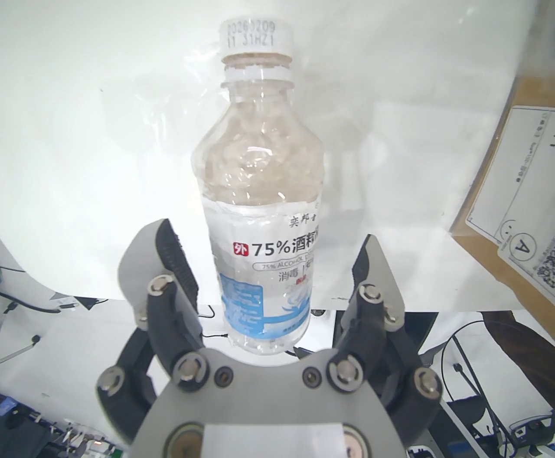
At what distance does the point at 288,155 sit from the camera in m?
0.084

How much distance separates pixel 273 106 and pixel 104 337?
1.923 metres

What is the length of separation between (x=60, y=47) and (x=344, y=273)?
0.253m

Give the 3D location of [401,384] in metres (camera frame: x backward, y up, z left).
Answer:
(-0.066, -0.052, -0.045)

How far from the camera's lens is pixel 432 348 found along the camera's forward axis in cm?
68.9

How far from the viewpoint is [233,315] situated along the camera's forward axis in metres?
0.125

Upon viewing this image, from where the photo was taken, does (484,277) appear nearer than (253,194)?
No

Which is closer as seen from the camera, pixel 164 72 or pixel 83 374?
pixel 164 72

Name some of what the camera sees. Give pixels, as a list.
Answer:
- clear bottle [260,172]

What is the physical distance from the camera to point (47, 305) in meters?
1.261

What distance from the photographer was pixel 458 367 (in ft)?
4.514

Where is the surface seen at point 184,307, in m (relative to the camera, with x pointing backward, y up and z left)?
(-0.090, -0.033, 0.037)

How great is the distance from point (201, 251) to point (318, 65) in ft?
0.516

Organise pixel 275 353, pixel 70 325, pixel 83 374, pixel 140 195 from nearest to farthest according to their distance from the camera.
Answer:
1. pixel 275 353
2. pixel 140 195
3. pixel 70 325
4. pixel 83 374

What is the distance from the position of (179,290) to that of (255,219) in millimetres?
47

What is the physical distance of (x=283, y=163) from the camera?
0.083 m

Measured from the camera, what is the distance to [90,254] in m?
0.194

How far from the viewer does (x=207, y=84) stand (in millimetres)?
116
